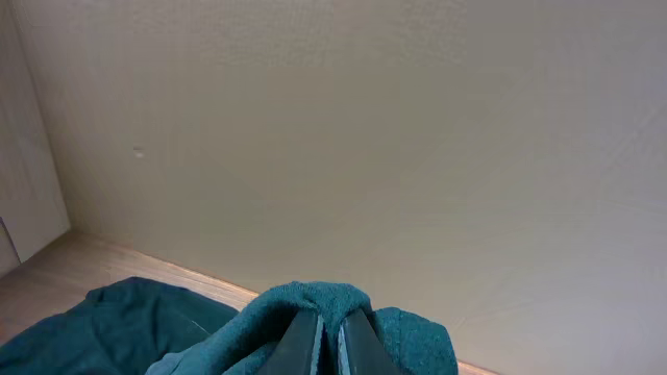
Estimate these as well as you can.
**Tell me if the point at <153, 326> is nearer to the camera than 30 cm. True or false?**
False

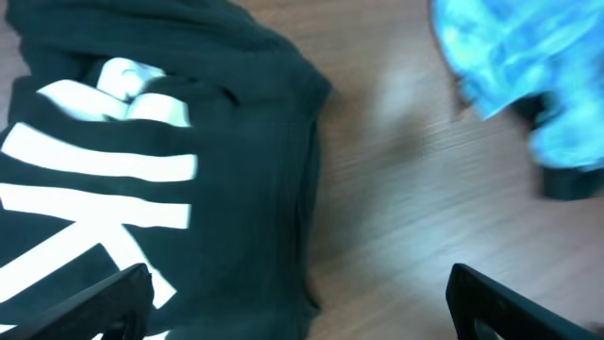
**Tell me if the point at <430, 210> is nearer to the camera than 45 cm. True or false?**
True

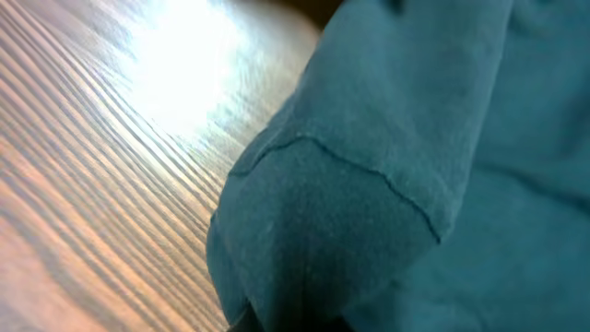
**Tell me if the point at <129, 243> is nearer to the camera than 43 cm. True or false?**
True

